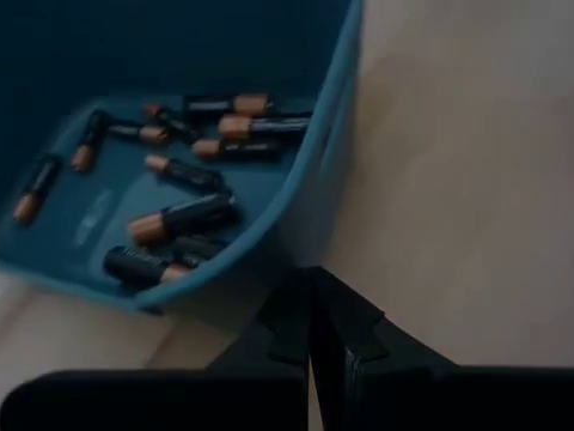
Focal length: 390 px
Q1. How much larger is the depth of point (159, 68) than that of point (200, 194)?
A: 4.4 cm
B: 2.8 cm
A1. B: 2.8 cm

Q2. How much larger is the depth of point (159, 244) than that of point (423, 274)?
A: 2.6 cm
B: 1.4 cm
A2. A: 2.6 cm

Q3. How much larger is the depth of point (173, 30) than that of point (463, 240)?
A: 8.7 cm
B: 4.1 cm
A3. B: 4.1 cm

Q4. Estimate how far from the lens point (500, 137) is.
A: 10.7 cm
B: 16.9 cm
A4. B: 16.9 cm

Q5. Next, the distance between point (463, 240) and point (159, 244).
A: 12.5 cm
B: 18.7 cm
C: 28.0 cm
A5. A: 12.5 cm

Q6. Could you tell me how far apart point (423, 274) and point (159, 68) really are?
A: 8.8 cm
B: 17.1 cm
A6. B: 17.1 cm

